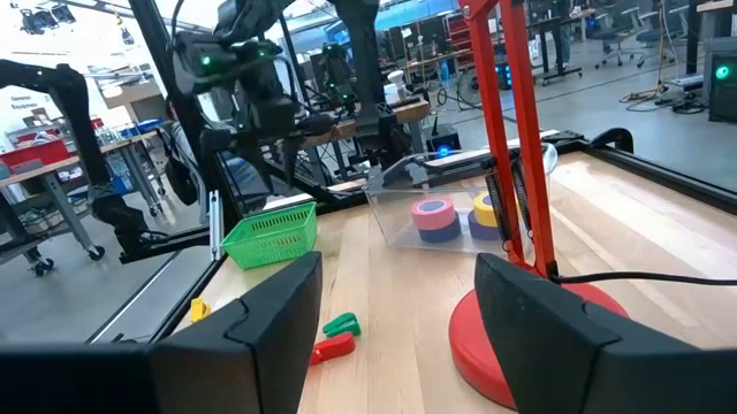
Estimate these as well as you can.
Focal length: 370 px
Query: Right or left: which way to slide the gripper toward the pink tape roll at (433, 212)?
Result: Right.
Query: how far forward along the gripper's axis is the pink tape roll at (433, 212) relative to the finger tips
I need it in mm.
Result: 349 mm.
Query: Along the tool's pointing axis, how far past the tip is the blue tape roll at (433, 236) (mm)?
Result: 363 mm.
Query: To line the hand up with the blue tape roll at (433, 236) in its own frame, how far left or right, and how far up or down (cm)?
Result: Right by 7.9 cm / down by 16.1 cm.
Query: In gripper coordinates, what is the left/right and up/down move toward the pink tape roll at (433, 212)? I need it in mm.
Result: Right by 74 mm / down by 120 mm.
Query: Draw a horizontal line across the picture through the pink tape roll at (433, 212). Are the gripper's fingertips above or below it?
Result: Below.
